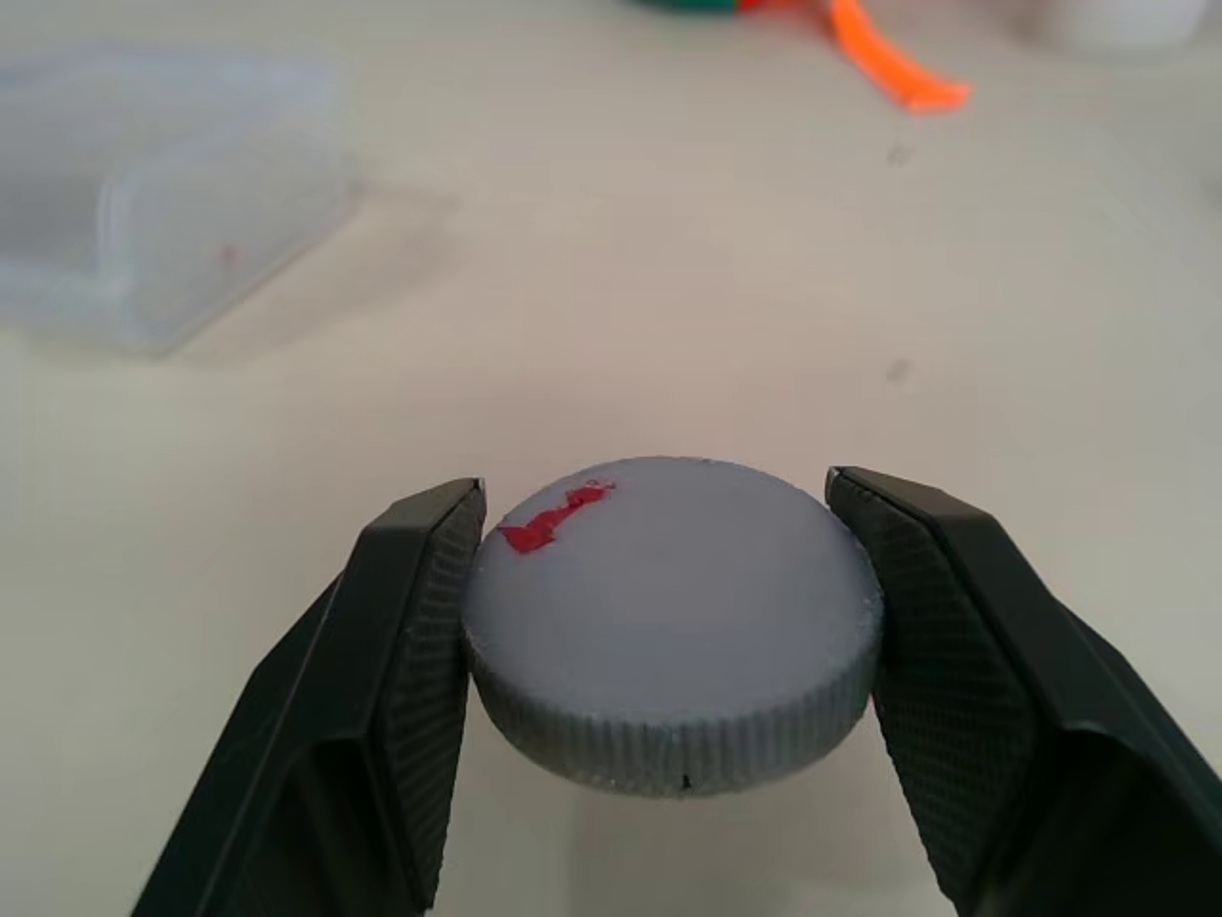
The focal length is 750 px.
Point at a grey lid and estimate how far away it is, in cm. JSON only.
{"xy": [667, 610], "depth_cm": 7.8}
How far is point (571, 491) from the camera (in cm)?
9.7
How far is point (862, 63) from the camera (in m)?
0.33
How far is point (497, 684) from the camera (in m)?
0.07
